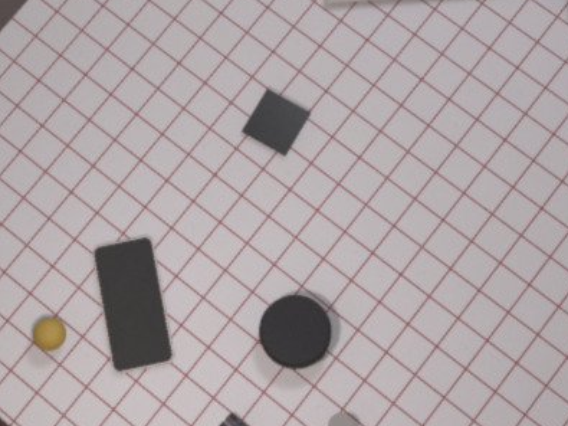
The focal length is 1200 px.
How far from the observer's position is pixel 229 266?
1.46 m

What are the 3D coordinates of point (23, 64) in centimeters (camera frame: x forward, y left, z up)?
(151.4, 33.1, 18.9)

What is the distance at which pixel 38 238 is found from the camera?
1.47 metres

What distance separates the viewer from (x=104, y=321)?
4.729 ft

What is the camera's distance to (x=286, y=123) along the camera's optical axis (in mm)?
1484

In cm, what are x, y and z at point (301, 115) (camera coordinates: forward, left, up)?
(148.6, -2.1, 12.0)

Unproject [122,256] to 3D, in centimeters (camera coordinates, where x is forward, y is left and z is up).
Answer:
(145.5, 19.5, -5.3)

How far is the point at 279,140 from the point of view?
4.856ft

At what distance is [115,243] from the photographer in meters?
1.46

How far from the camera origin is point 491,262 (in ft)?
4.77

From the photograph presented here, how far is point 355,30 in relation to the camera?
1.51m

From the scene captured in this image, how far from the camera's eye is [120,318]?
1.44 meters
